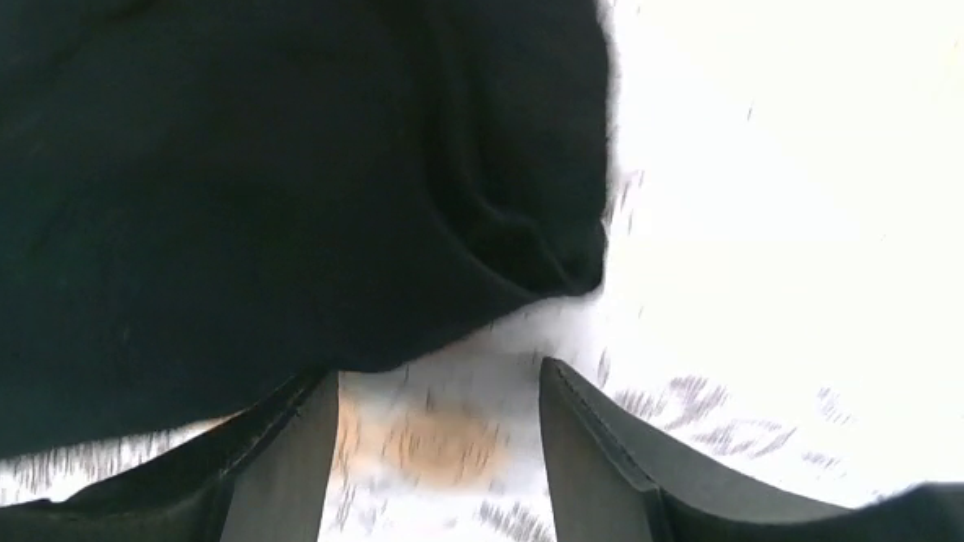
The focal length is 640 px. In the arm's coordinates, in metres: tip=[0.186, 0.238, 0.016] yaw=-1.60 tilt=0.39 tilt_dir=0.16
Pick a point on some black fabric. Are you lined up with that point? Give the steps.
Black fabric: at (249, 140)
Going straight down, the gripper lands at: (439, 364)
Offset right in the picture ≈ -0.037 m
Offset up in the picture ≈ 0.054 m
Picture right, in the arm's axes = (cos(yaw), sin(yaw)) = (cos(-1.60), sin(-1.60)) = (-0.029, -1.000)
Picture up, in the arm's axes = (-sin(yaw), cos(yaw)) = (1.000, -0.029)
Move = offset right × picture right + offset up × picture up = -0.037 × (-0.029, -1.000) + 0.054 × (1.000, -0.029) = (0.055, 0.035) m
Target = tip + move = (0.186, 0.238) + (0.055, 0.035) = (0.241, 0.273) m
Length of the move = √(0.055² + 0.035²) = 0.065 m
Lined up (within 0.02 m)? 0.065 ≥ 0.02, so no
